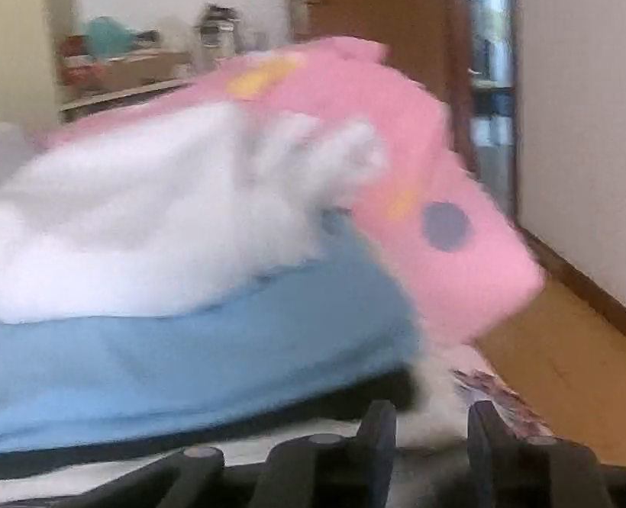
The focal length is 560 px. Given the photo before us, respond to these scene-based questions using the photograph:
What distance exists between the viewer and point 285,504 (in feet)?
0.240

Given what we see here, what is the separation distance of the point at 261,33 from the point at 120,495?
2.529 meters

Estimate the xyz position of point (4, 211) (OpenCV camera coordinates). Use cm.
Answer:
(-16.0, -2.3, 26.7)

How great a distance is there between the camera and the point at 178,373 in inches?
8.45

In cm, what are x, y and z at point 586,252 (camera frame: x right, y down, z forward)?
(76.7, -1.1, 150.7)

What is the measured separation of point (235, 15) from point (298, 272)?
2.305 metres

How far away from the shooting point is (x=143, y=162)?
28.2 centimetres

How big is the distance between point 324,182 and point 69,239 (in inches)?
4.79

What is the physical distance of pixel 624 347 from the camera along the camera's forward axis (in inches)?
49.19

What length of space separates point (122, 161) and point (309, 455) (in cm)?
23.5

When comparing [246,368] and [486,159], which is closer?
[246,368]

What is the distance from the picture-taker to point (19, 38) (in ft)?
6.386

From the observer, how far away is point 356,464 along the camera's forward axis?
0.089 metres

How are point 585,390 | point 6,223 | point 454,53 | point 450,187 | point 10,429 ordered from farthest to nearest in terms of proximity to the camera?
1. point 454,53
2. point 585,390
3. point 450,187
4. point 6,223
5. point 10,429

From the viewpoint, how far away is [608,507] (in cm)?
6.5

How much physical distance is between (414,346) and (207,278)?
89mm

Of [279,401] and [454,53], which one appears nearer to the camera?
[279,401]

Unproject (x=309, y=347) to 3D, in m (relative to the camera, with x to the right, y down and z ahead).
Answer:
(-0.002, 0.035, 0.215)

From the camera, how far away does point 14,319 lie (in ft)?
0.805

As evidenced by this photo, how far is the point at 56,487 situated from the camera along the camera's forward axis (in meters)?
0.215

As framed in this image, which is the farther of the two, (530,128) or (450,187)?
(530,128)

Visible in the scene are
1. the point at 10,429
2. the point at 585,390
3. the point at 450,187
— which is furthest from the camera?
the point at 585,390

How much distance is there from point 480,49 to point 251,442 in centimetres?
263.7
